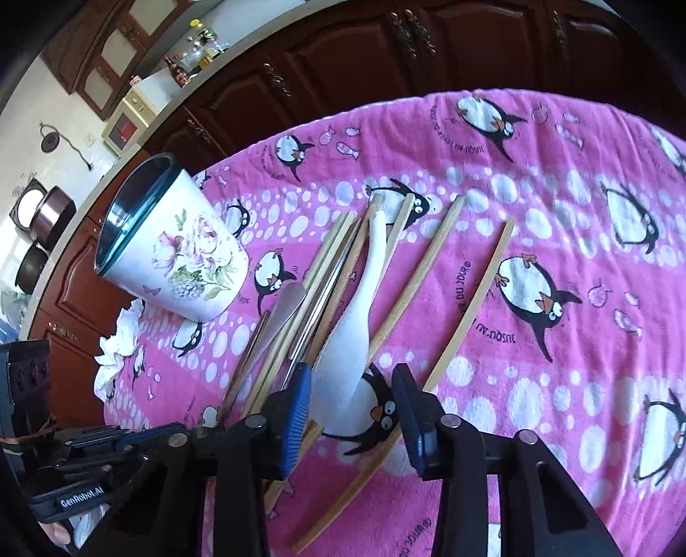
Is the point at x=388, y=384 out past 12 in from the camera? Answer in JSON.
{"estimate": false}

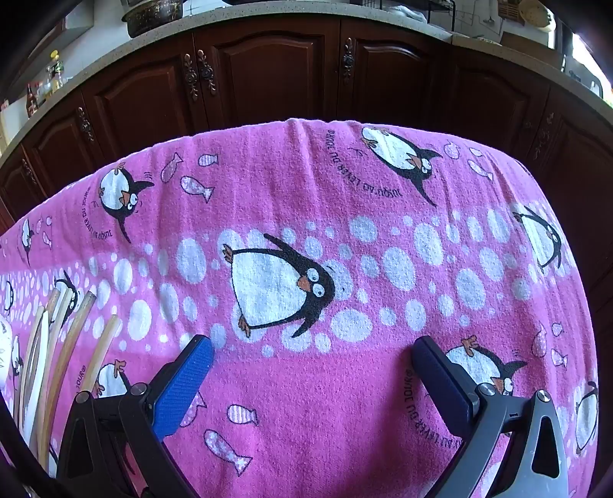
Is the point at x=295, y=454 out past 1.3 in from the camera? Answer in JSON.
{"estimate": true}

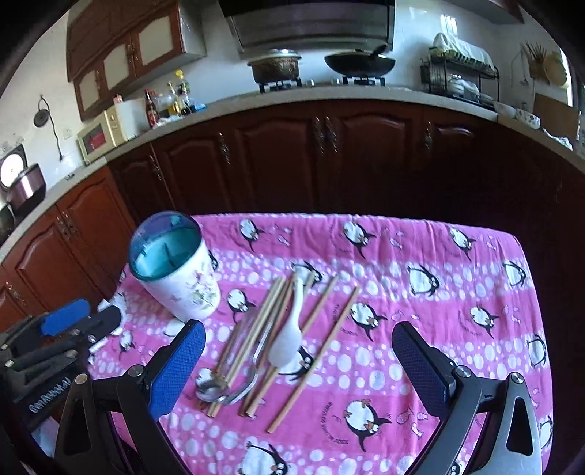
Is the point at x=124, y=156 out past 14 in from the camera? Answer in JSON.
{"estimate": true}

